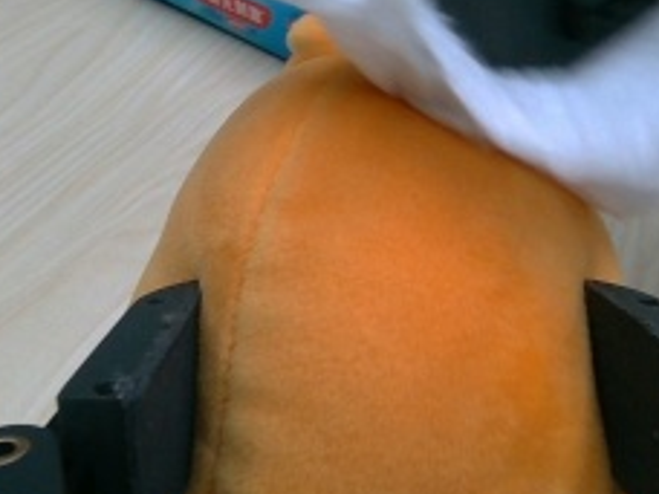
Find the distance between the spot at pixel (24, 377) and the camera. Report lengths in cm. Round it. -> approximately 20 cm
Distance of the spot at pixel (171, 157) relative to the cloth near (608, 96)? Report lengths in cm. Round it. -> approximately 21 cm
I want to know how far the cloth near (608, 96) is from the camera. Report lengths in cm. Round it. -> approximately 10 cm
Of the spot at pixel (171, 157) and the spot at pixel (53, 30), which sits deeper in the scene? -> the spot at pixel (53, 30)
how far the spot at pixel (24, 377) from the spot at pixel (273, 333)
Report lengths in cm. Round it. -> approximately 15 cm
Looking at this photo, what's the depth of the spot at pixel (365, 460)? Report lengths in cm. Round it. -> approximately 8 cm
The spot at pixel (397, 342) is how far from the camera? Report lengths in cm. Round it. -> approximately 8 cm
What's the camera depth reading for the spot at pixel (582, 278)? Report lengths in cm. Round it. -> approximately 10 cm
